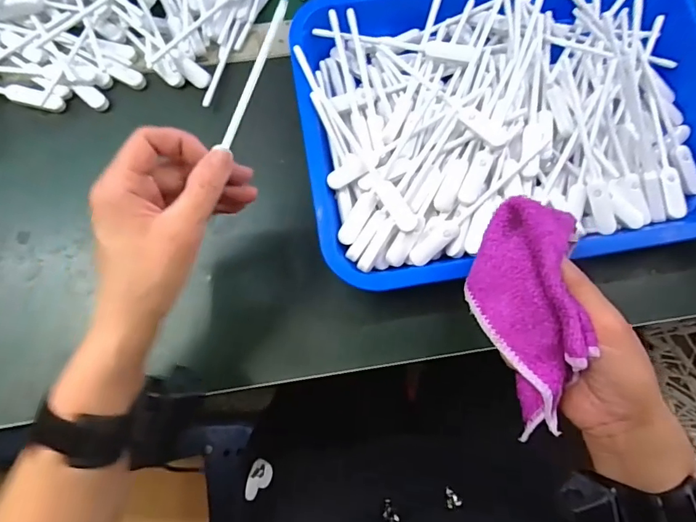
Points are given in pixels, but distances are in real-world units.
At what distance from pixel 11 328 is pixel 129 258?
199 mm

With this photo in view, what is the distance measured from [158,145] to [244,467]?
41.3cm

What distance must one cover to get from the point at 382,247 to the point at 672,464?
0.234m

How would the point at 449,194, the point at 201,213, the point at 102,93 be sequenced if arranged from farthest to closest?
the point at 102,93
the point at 449,194
the point at 201,213

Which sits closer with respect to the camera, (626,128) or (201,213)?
(201,213)

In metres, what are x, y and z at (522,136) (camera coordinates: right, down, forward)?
(0.142, -0.102, 0.375)

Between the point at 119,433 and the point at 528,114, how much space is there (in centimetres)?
38.1

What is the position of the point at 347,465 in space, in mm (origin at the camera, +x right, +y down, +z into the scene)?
(0, 211, 496)

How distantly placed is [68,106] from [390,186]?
309 millimetres

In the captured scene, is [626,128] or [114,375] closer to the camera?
[114,375]

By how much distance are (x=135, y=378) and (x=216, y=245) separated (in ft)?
0.446

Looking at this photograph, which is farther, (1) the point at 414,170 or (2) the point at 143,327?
(1) the point at 414,170

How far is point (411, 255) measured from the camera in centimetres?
36.5

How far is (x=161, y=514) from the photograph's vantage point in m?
0.646

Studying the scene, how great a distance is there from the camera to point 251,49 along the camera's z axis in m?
0.446

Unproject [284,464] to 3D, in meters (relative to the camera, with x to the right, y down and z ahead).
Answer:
(-0.068, 0.220, 0.520)

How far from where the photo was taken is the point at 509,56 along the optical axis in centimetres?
39.4

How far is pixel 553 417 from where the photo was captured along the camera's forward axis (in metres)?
0.291

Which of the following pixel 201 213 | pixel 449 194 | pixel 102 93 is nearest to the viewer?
pixel 201 213

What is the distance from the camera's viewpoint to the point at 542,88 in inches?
15.09

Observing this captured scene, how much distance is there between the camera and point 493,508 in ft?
1.331

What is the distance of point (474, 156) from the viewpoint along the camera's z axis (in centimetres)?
36.6

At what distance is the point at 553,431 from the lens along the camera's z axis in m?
0.291
